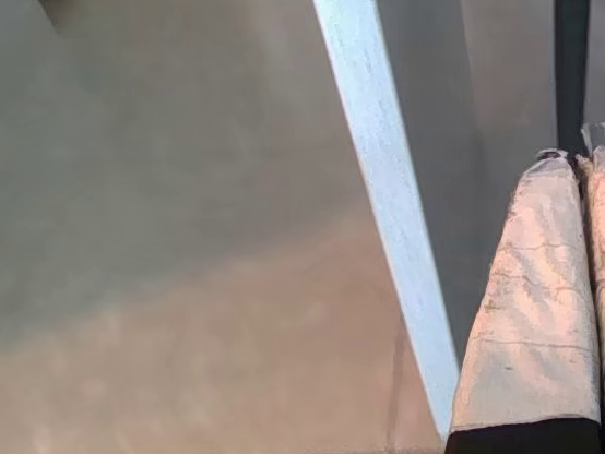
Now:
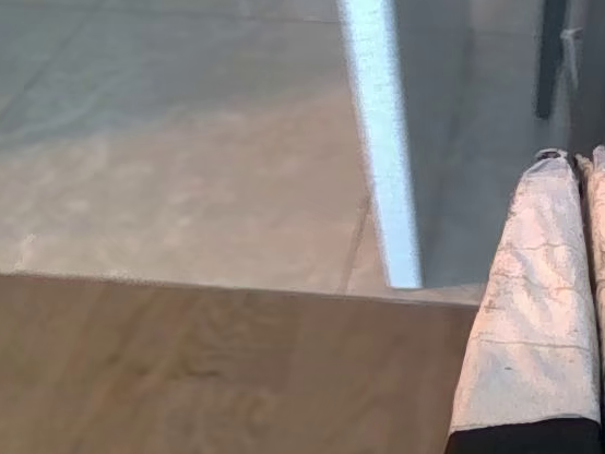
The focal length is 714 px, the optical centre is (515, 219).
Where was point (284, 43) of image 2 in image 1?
[289, 174]
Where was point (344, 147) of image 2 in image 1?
[367, 281]
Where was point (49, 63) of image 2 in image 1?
[50, 232]
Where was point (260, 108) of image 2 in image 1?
[273, 250]
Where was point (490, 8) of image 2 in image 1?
[494, 107]
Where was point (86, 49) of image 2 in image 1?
[87, 211]
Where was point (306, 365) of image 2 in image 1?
out of view
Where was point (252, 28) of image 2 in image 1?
[255, 164]
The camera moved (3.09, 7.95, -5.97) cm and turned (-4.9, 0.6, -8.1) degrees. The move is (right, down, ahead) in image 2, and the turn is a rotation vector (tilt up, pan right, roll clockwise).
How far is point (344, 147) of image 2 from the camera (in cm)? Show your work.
Same point in image 1: (367, 281)
Lens distortion: small
Without the rotation = (367, 281) rotated by (4.9, -0.6, 8.1) degrees = (357, 198)
Disparity in y = 198 - 147 = 51 px
Pixels from centre = 198 - 219 = -21 px
Depth = (focal length * move down - pixels from centre * move ahead) / disparity = (714 * 7.95 - (-21) * (-5.97)) / 51 = (5676.3 - 125.37) / 51 = 5550.93 / 51 = 108.8 cm
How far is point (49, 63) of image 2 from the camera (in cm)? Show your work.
Same point in image 1: (50, 232)
Lens distortion: too large to triangulate
Estimated depth: about 117.7 cm
